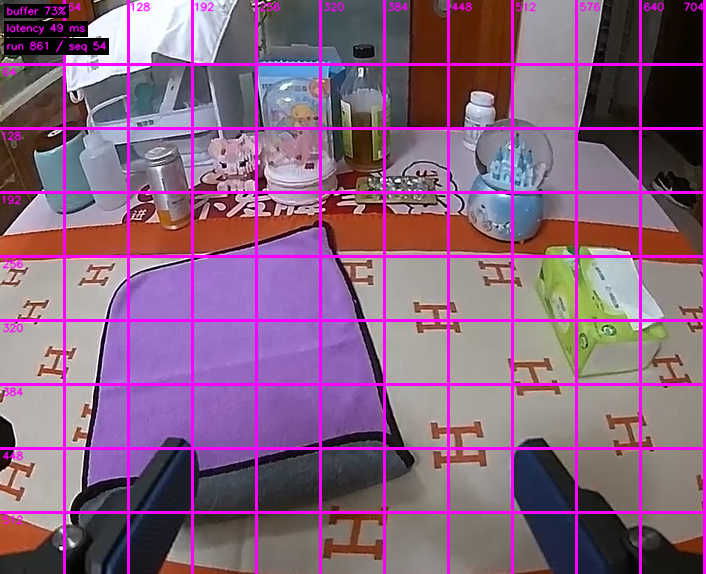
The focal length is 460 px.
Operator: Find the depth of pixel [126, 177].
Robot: approx. 75 cm
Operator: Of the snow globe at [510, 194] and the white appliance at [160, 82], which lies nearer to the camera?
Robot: the snow globe
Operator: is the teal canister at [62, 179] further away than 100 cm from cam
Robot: no
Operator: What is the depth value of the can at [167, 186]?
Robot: approx. 57 cm
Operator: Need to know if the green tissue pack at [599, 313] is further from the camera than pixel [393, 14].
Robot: no
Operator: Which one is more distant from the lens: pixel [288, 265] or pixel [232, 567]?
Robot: pixel [288, 265]
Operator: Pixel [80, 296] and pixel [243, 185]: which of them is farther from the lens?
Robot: pixel [243, 185]
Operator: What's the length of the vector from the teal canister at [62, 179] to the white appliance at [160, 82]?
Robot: approx. 23 cm
